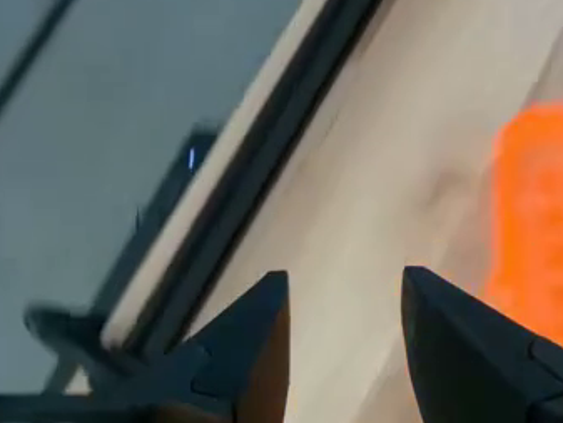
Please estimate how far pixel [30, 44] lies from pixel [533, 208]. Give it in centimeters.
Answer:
176.6 cm.
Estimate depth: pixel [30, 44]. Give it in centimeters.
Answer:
167.7 cm.
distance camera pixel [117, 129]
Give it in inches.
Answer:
57.7 in.
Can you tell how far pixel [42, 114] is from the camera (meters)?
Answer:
1.587 m.
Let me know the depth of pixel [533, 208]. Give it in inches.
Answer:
9.3 in.
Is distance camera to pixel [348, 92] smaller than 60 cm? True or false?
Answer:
True.
